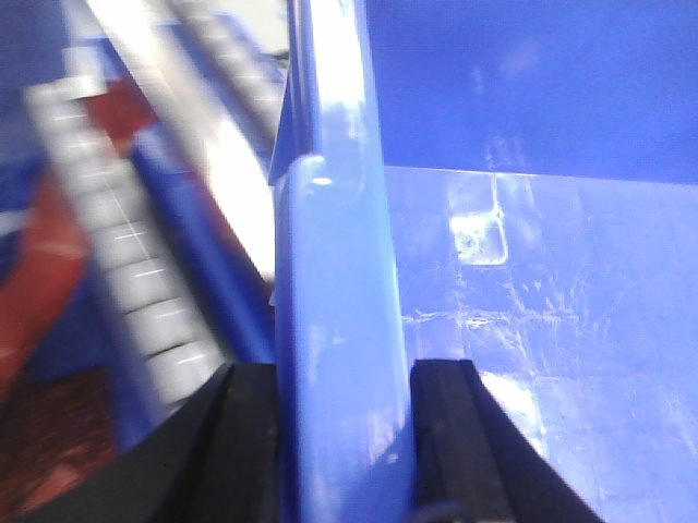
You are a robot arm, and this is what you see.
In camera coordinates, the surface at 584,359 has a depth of 12.0 inches.
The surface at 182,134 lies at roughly 16.8 inches from the camera.
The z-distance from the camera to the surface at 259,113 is 19.1 inches.
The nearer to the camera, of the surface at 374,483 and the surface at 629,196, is the surface at 374,483.
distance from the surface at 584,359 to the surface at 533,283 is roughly 1.9 inches
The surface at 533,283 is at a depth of 12.4 inches.
